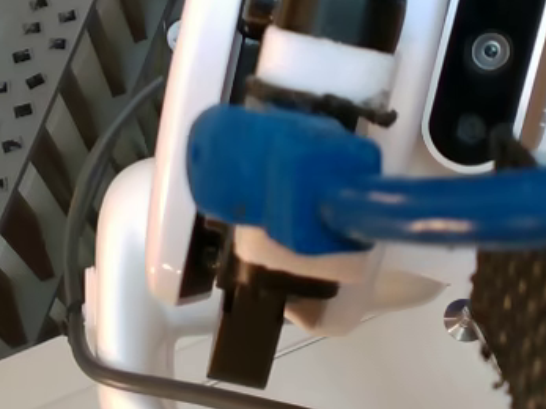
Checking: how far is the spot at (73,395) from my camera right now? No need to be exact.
I'd say 114 cm.
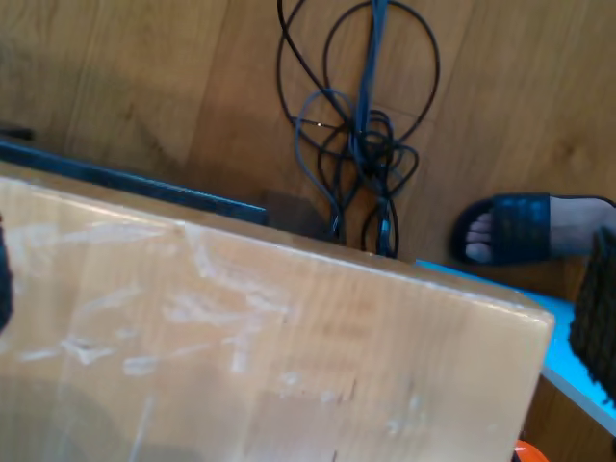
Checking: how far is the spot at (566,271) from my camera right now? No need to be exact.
I'd say 89 cm.
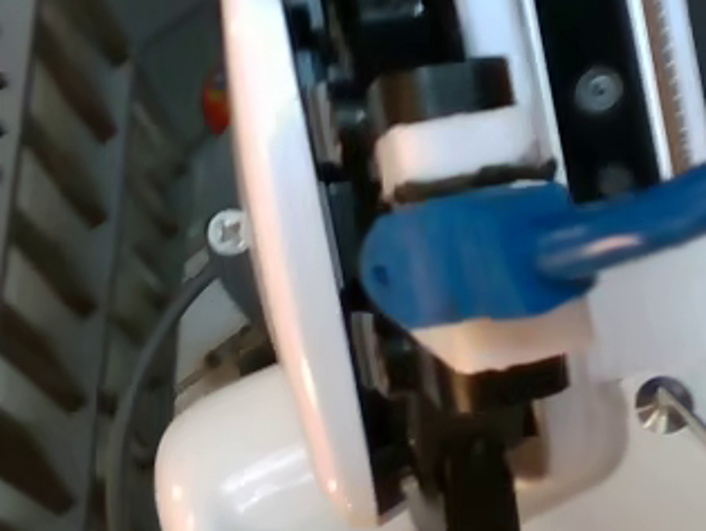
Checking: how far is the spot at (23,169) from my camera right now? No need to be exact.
I'd say 290 cm.
